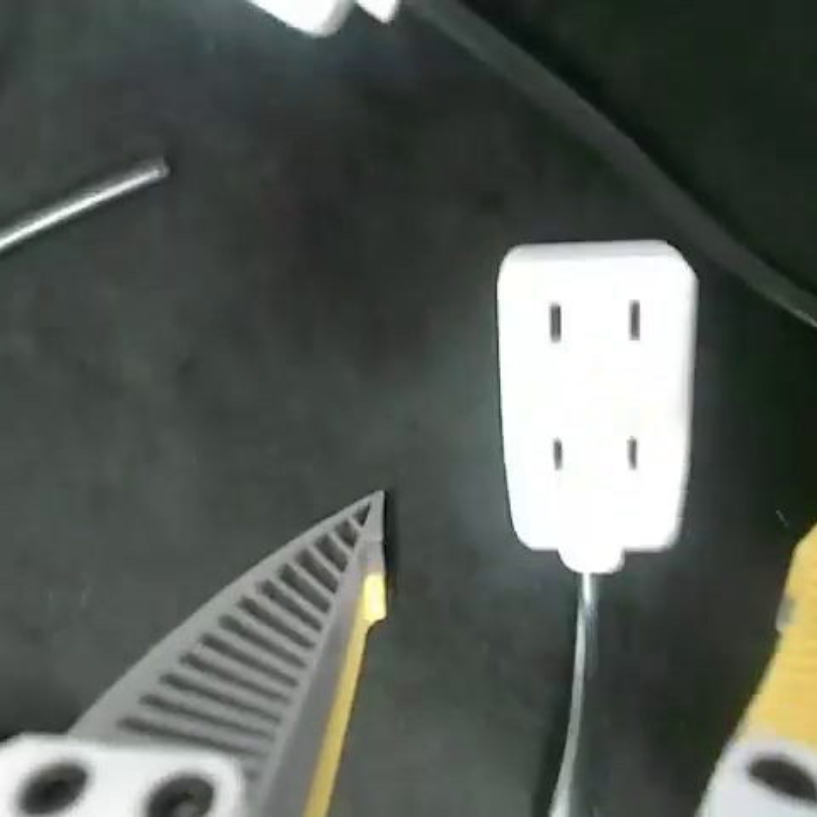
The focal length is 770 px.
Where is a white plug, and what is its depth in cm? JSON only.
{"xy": [594, 315], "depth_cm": 12.8}
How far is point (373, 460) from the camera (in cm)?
15.9
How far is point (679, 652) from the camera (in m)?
0.161
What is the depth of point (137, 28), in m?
0.142
